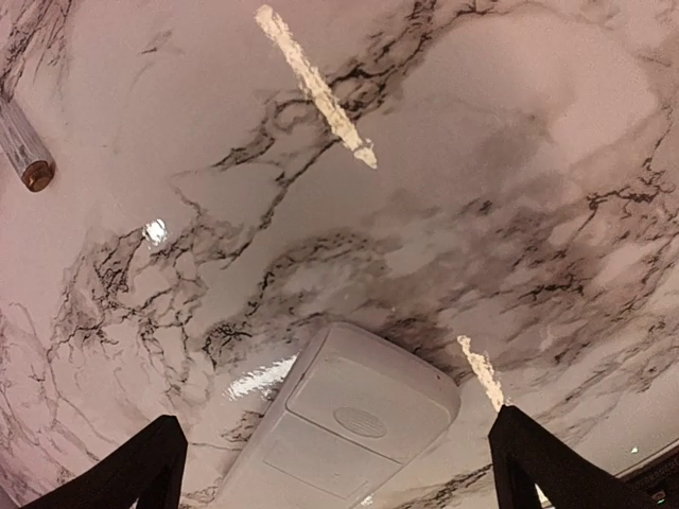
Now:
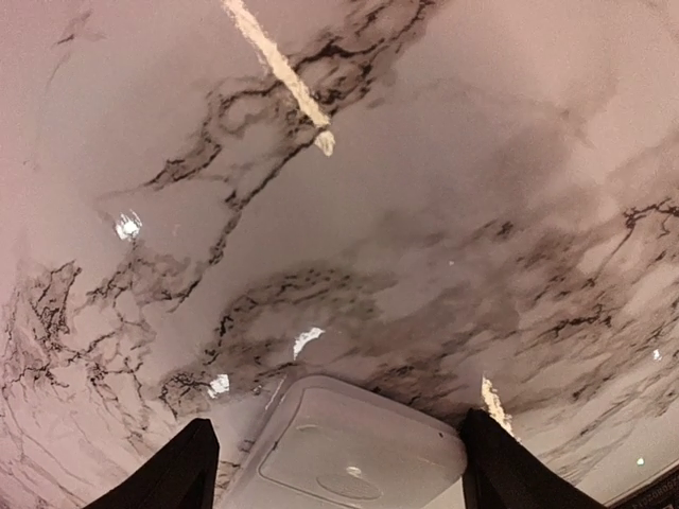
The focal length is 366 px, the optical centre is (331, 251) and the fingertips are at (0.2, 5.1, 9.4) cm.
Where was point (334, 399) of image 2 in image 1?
[351, 336]
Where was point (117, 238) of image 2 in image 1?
[184, 208]
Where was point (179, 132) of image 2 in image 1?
[242, 127]
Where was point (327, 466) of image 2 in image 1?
[343, 399]
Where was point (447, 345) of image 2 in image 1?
[442, 300]
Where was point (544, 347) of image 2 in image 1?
[524, 308]
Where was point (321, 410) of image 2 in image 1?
[342, 345]
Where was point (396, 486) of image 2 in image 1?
[400, 424]
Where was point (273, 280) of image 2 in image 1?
[308, 242]
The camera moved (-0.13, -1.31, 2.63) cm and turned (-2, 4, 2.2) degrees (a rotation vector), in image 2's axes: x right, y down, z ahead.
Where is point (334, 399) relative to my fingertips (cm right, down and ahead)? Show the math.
Match in image 1: (351, 336)
Lens distortion: small
With the camera's turn undone = (351, 336) rotated by (2, -4, -2.2) degrees = (328, 322)
Parallax in y = 322 - 399 = -77 px
Pixels from centre = 322 - 251 = 71 px
Depth = (focal length * move down - pixels from centre * move ahead) / parallax = (366 * (-1.31) - 71 * 2.63) / (-77) = (-479.46 - 186.73) / (-77) = -666.19 / (-77) = 8.7 cm
Right of the camera ~ 0.1 cm
Down from the camera ~ 3.7 cm
Offset = (right, down, depth) - fingertips = (0.1, 3.7, 8.7) - (0.2, 5.1, 9.4) = (-0.1, -1.4, -0.7) cm
Would the fingertips close on that exact spot? maybe
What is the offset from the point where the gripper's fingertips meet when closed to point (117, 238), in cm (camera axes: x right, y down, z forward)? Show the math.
Match in image 1: (184, 208)
Lens distortion: significant, but it mostly cancels in the depth
With the camera's turn undone = (184, 208) rotated by (2, -4, -2.2) degrees = (151, 200)
Parallax in y = 200 - 238 = -38 px
Pixels from centre = 200 - 251 = -51 px
Depth = (focal length * move down - pixels from centre * move ahead) / parallax = (366 * (-1.31) - (-51) * 2.63) / (-38) = (-479.46 - (-134.13)) / (-38) = -345.33 / (-38) = 9.1 cm
Right of the camera ~ -6.0 cm
Down from the camera ~ -0.4 cm
Offset = (right, down, depth) - fingertips = (-6.0, -0.4, 9.1) - (0.2, 5.1, 9.4) = (-6.2, -5.5, -0.3) cm
Would the fingertips close on that exact spot? no
